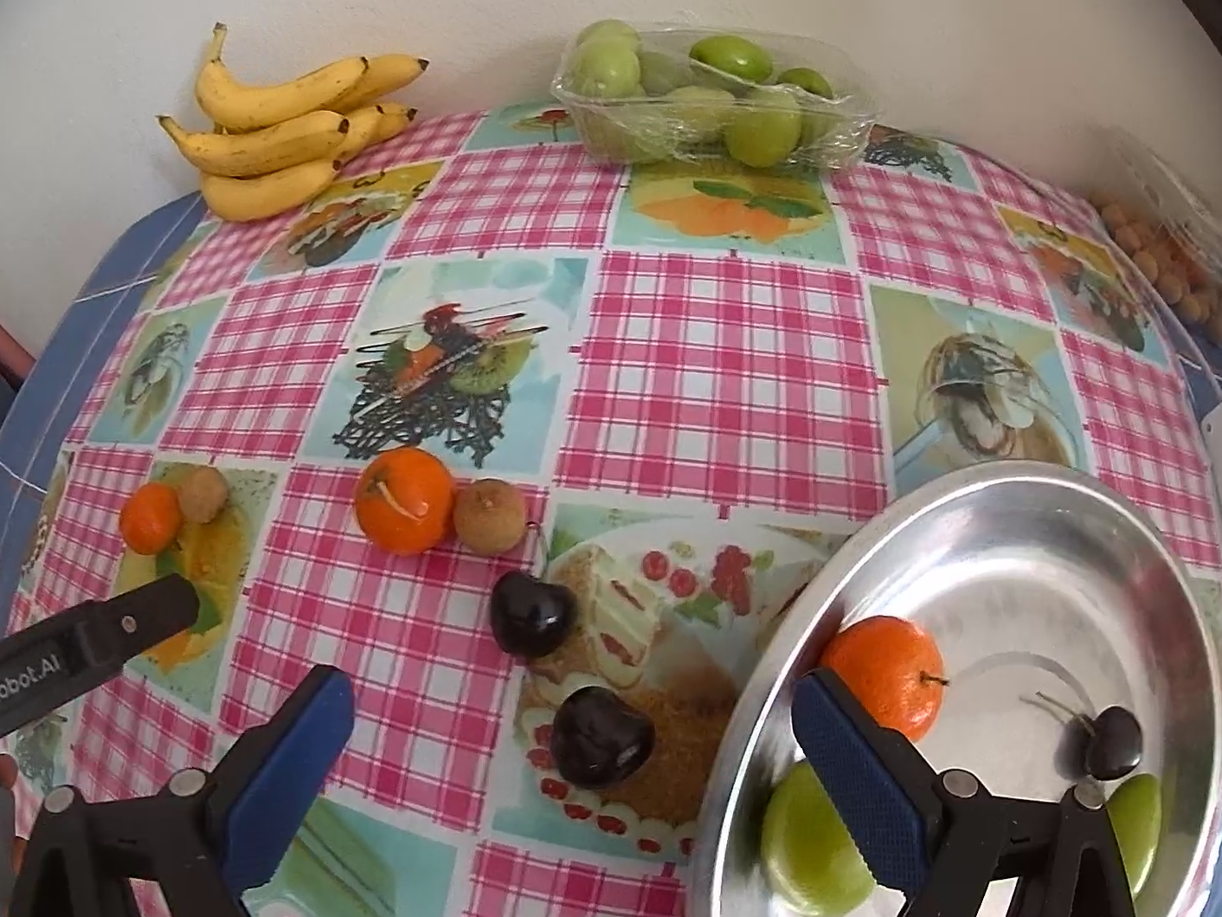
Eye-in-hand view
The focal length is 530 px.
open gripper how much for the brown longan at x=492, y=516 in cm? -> 2.5 cm.
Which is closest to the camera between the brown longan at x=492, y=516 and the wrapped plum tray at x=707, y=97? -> The brown longan.
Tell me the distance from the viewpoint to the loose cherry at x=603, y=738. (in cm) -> 13.6 cm.
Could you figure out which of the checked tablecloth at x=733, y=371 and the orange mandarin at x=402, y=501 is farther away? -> The checked tablecloth.
